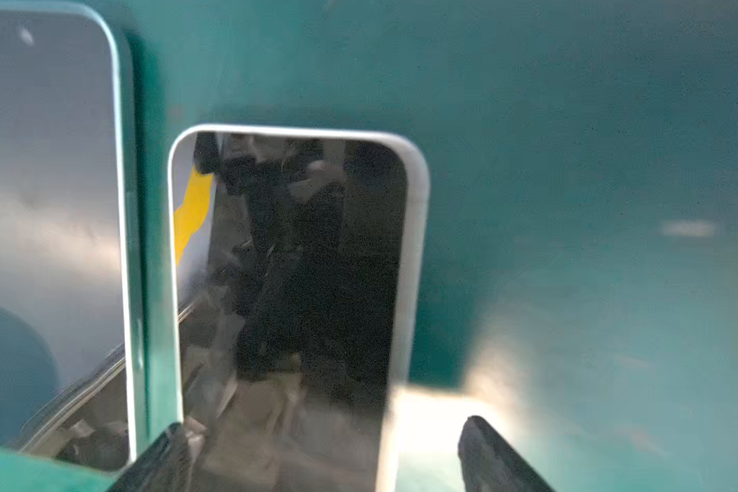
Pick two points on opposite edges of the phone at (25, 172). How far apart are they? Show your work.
Physical size ≈ 15.4 cm
Edges: (18, 1), (39, 454)
Size in pixels = √((39 − 18)² + (454 − 1)²) = 453 px
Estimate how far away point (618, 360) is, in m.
0.10
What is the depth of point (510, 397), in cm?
11.2
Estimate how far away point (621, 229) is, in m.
0.10
